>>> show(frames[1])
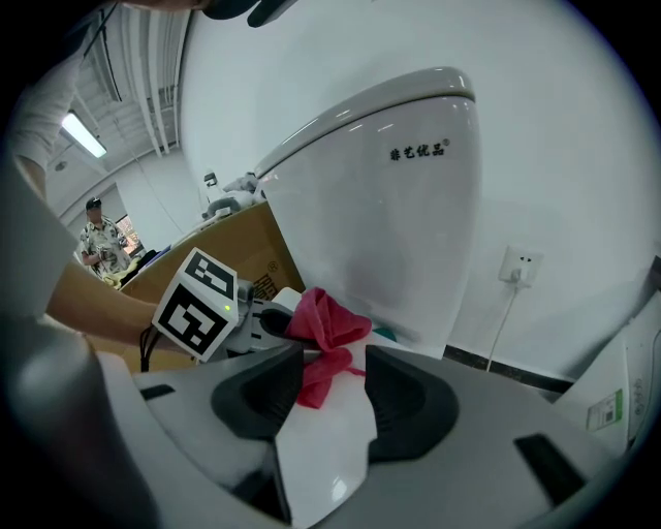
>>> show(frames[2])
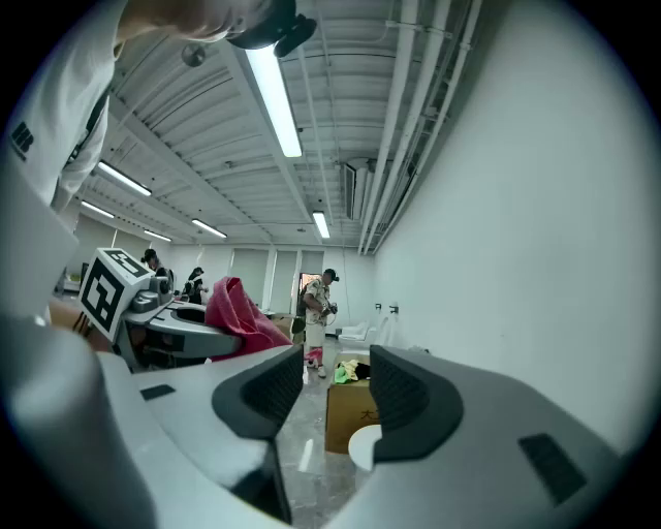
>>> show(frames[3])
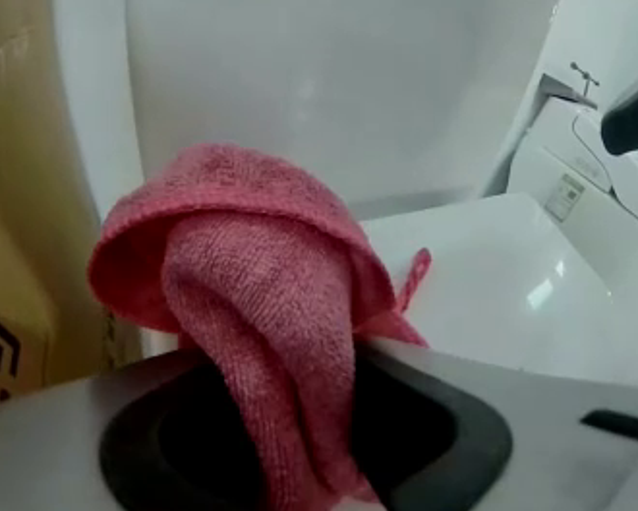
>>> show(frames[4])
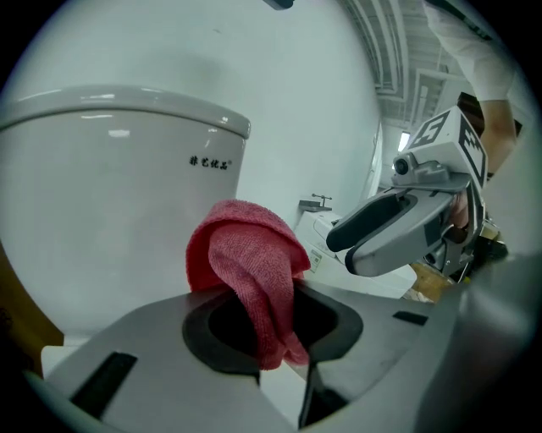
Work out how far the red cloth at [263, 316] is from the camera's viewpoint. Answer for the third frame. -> 7.9 centimeters
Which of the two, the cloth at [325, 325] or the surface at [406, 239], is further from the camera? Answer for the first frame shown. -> the cloth at [325, 325]
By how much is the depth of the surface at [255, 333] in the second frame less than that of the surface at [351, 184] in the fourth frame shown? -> 95.9 centimeters
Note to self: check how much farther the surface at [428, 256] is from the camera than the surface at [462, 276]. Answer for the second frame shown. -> 53.5 centimeters
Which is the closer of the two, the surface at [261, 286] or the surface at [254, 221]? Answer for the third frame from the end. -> the surface at [254, 221]
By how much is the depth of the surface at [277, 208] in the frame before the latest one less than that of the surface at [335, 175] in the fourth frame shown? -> 76.4 centimeters
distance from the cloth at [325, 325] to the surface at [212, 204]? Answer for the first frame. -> 53.4 centimeters
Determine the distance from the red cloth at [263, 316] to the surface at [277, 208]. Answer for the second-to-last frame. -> 3.1 centimeters
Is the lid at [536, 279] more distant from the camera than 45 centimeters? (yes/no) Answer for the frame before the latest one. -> no
